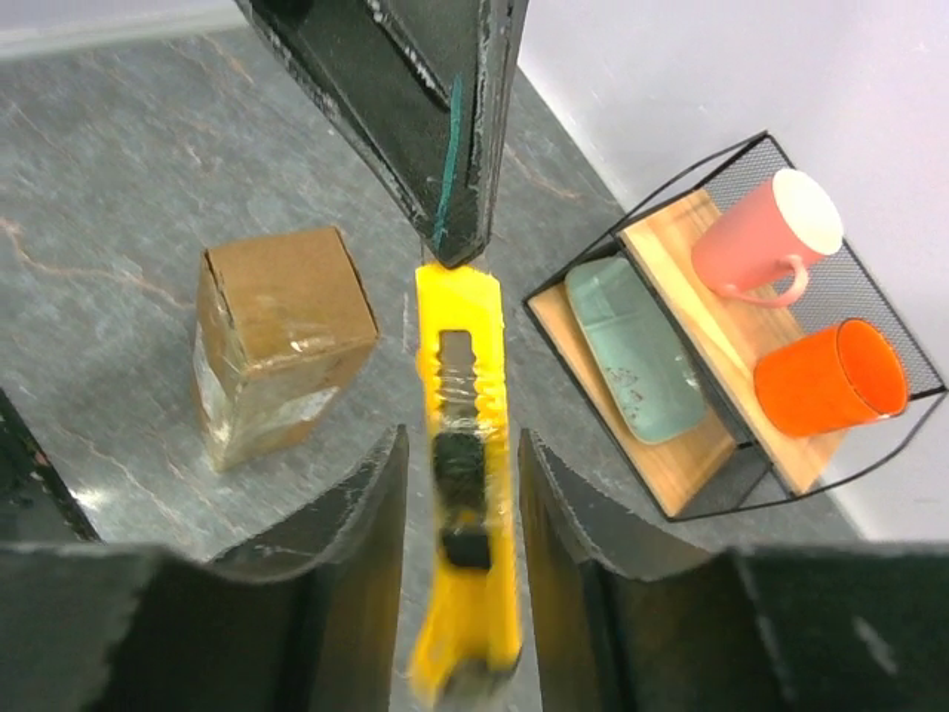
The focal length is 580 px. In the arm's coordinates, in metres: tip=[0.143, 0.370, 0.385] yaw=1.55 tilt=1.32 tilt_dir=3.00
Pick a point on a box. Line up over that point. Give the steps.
Box: at (285, 333)
Spot straight below the gripper: (464, 438)
Offset right in the picture ≈ -0.035 m
Offset up in the picture ≈ 0.086 m
Picture right, in the arm's axes = (cos(yaw), sin(yaw)) = (cos(1.55), sin(1.55)) = (0.021, 1.000)
Picture up, in the arm's axes = (-sin(yaw), cos(yaw)) = (-1.000, 0.021)
Move = offset right × picture right + offset up × picture up = -0.035 × (0.021, 1.000) + 0.086 × (-1.000, 0.021) = (-0.087, -0.033) m
New position = tip + move = (0.143, 0.370) + (-0.087, -0.033) = (0.056, 0.337) m
Length of the move = √((-0.087)² + (-0.033)²) = 0.093 m
Already lined up (within 0.02 m)? 0.093 ≥ 0.02, so no
